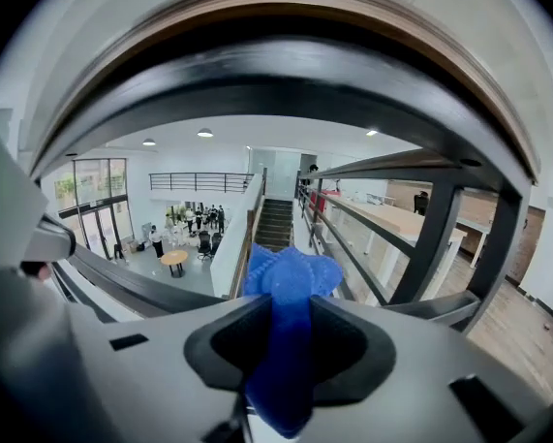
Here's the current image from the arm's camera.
1. If you measured straight from the spot at pixel <225, 120> to the spot at pixel <255, 218> with a ruler, what would you get?
The direct distance between the spot at pixel <225, 120> and the spot at pixel <255, 218> works out to 406 cm.
2. Find the depth of the spot at pixel <254, 159>.
The spot at pixel <254, 159> lies at roughly 705 cm from the camera.
3. dist the spot at pixel <248, 247> to the spot at pixel <286, 119>?
The spot at pixel <248, 247> and the spot at pixel <286, 119> are 474 cm apart.
4. Please tell me whether the spot at pixel <223, 149> or the spot at pixel <225, 120> is farther from the camera.
Of the two, the spot at pixel <223, 149> and the spot at pixel <225, 120>, the farther is the spot at pixel <223, 149>.
5. Depth to the spot at pixel <268, 209>, please.
From the viewpoint of this photo, the spot at pixel <268, 209> is 543 cm away.
6. Tell me how far into the scene the spot at pixel <286, 119> sits, measured from the camera.
The spot at pixel <286, 119> is at a depth of 476 cm.
7. Depth estimate for the spot at pixel <255, 218>, please.
The range from the camera to the spot at pixel <255, 218> is 488 cm.
